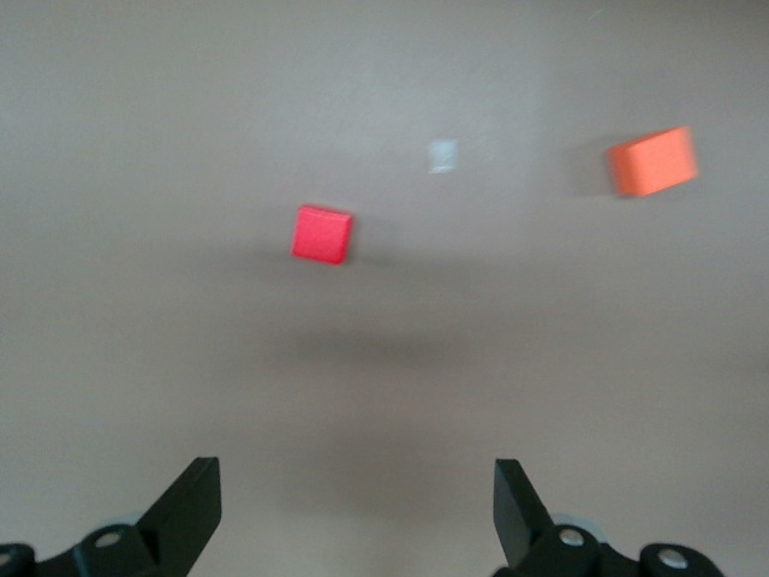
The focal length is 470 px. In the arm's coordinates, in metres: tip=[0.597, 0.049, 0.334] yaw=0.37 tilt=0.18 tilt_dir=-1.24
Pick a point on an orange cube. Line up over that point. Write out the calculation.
Orange cube: at (653, 162)
Where the gripper would land: (380, 266)
Error right in the image ≈ 0.256 m
Error up in the image ≈ 0.101 m
Image right, in the arm's axes = (cos(yaw), sin(yaw)) = (cos(0.37), sin(0.37)) = (0.932, 0.362)
Image up, in the arm's axes = (-sin(yaw), cos(yaw)) = (-0.362, 0.932)
Move = error right · image right + error up · image up = 0.256 · (0.932, 0.362) + 0.101 · (-0.362, 0.932) = (0.202, 0.187) m
Target = tip + move = (0.597, 0.049) + (0.202, 0.187) = (0.799, 0.236) m
Distance to move = √(0.202² + 0.187²) = 0.275 m
Lined up to begin with (within 0.02 m)? 0.275 ≥ 0.02, so no
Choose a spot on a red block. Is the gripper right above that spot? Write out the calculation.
Red block: at (321, 231)
Where the gripper would land: (380, 266)
Error right in the image ≈ -0.054 m
Error up in the image ≈ 0.044 m
Image right, in the arm's axes = (cos(yaw), sin(yaw)) = (cos(0.37), sin(0.37)) = (0.932, 0.362)
Image up, in the arm's axes = (-sin(yaw), cos(yaw)) = (-0.362, 0.932)
Move = error right · image right + error up · image up = -0.054 · (0.932, 0.362) + 0.044 · (-0.362, 0.932) = (-0.066, 0.021) m
Target = tip + move = (0.597, 0.049) + (-0.066, 0.021) = (0.531, 0.070) m
Distance to move = √((-0.066)² + 0.021²) = 0.069 m
Lined up (within 0.02 m)? 0.069 ≥ 0.02, so no
